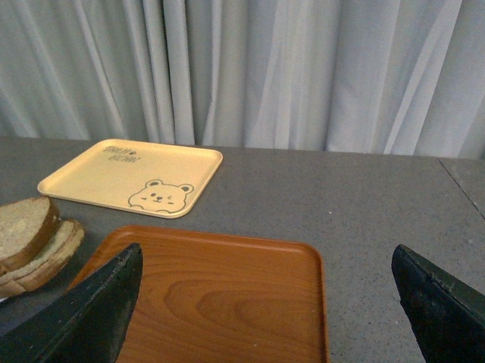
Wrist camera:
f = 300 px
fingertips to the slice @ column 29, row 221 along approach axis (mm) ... 214
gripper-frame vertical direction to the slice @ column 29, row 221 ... down
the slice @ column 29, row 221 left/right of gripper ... left
